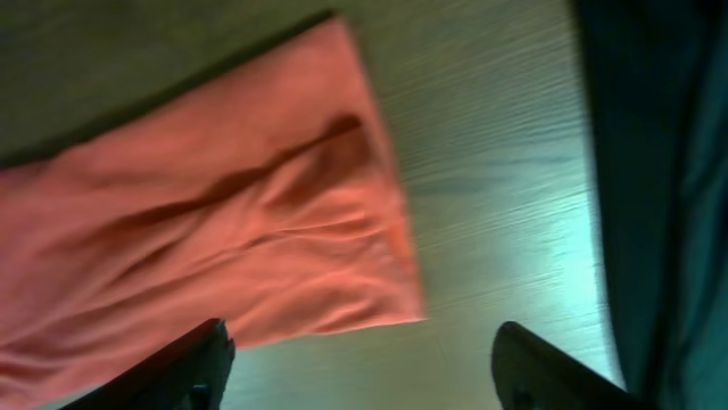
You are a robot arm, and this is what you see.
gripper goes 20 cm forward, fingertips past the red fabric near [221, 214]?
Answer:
yes
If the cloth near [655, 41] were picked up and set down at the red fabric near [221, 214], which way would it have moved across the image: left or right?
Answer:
left
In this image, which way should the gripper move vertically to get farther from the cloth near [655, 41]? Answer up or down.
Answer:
down
